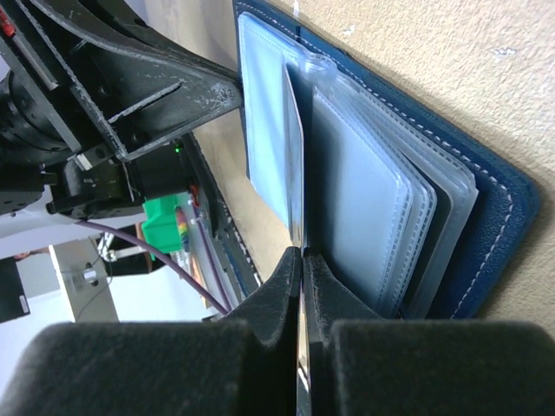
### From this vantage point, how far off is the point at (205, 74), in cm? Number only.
19.5

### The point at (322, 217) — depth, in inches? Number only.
5.6

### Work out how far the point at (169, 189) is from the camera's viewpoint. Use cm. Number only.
46.1

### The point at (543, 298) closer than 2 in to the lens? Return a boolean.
False

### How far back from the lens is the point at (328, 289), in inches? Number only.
3.8

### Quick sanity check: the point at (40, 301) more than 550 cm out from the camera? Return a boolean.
False

